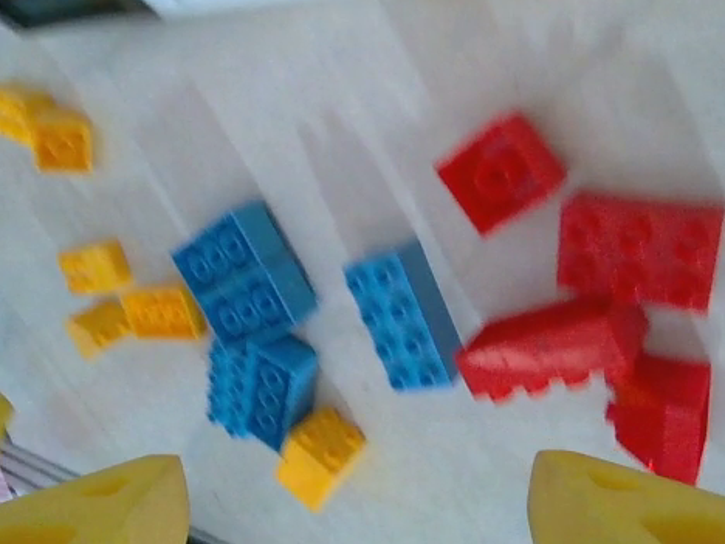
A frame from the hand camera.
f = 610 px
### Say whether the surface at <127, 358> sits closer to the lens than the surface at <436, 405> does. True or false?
false

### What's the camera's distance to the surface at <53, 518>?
about 0.070 meters

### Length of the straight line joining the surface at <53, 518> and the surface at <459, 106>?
about 0.200 meters

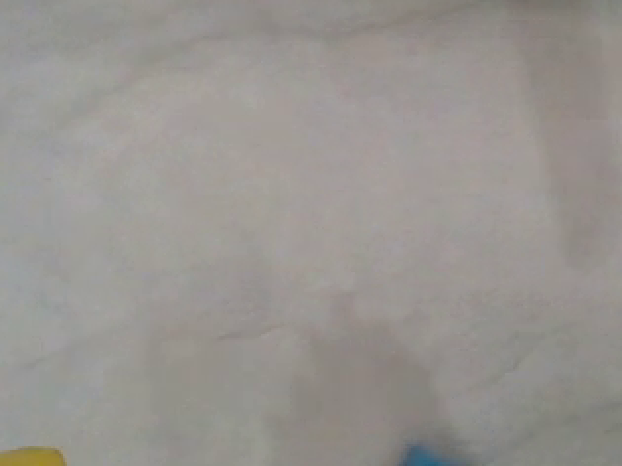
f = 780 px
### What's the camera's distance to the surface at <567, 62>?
about 0.325 meters

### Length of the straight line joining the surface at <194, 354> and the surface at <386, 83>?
about 0.132 meters

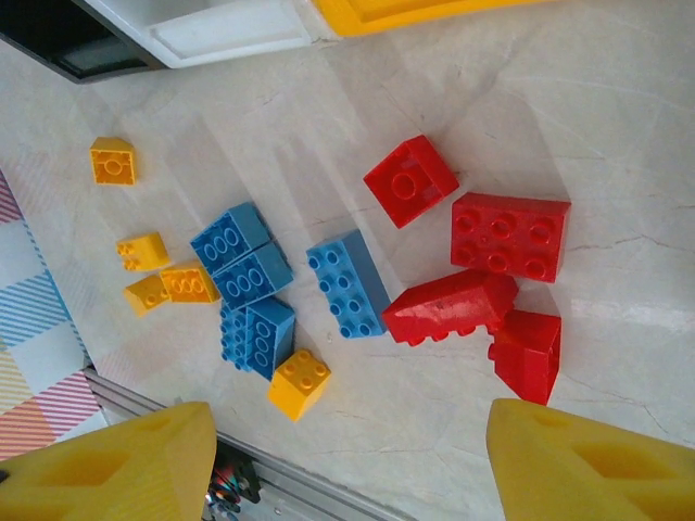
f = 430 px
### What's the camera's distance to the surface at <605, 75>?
about 0.161 meters

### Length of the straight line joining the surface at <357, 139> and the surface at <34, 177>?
about 0.472 meters

